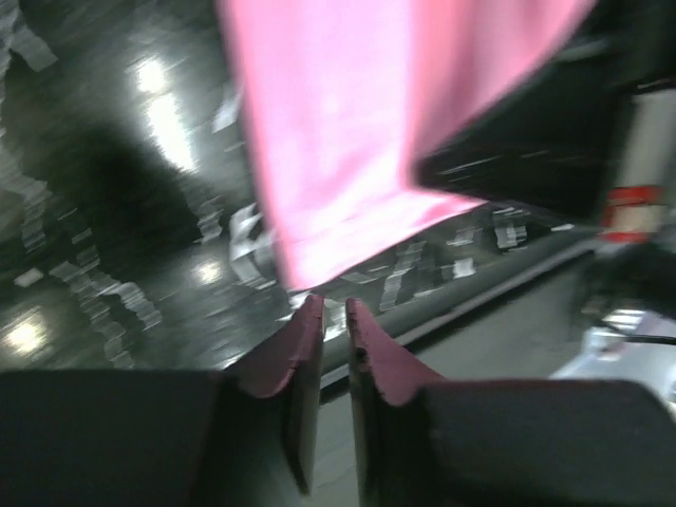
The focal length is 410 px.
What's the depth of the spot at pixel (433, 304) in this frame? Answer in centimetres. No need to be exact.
27
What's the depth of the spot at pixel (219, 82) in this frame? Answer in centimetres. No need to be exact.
15
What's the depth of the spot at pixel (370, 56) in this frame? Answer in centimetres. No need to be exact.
17
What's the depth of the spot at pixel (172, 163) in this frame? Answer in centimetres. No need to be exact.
15
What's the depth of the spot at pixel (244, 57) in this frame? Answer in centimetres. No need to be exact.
15
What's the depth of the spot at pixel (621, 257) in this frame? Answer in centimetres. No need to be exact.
38
